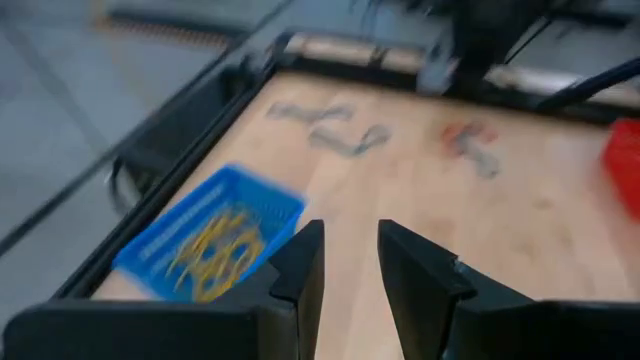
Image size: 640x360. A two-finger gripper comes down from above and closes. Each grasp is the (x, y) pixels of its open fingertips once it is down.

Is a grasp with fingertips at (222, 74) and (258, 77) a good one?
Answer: No

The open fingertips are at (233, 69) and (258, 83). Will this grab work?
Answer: Yes

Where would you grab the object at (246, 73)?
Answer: [[240, 87], [253, 69]]

